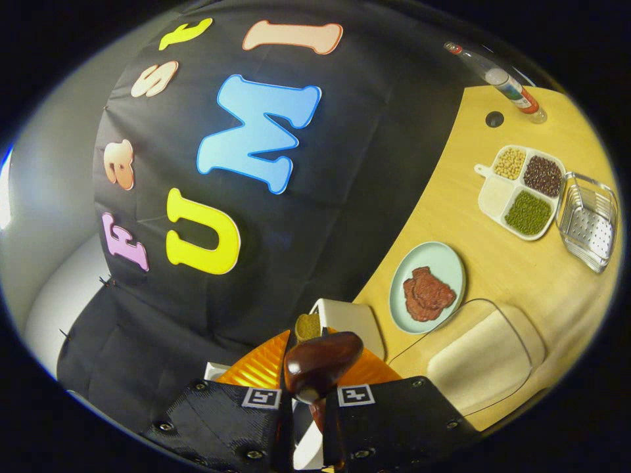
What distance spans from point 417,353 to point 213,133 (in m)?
0.81

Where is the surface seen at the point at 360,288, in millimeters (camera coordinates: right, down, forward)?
(160, 208, 714)

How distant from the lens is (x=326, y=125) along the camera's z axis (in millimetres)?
471

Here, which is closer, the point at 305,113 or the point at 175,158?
the point at 305,113

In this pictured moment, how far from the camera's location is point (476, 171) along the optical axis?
32.8 centimetres

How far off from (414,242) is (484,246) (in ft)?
0.77

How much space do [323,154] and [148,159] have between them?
60.1cm

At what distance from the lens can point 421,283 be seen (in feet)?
1.37

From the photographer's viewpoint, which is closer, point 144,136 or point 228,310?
point 144,136

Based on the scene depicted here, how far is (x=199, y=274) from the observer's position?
0.70 meters

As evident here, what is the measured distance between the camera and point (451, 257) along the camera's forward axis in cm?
35.5

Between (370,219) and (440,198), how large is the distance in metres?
0.21

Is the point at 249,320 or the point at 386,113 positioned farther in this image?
the point at 249,320

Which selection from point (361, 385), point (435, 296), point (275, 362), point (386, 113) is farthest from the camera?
point (386, 113)

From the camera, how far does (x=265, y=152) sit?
0.51 metres

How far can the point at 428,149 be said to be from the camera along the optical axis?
0.47 meters

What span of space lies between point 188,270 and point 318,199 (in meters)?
0.57

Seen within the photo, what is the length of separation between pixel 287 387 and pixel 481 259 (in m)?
0.38

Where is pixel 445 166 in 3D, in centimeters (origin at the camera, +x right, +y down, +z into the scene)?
(34.5, -21.0, 45.2)

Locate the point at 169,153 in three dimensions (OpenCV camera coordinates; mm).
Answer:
(-463, -309, 511)

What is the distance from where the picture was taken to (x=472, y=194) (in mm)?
347

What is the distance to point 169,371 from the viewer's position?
697 mm

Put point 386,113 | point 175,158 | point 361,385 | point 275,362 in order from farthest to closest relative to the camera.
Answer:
point 175,158 → point 386,113 → point 275,362 → point 361,385
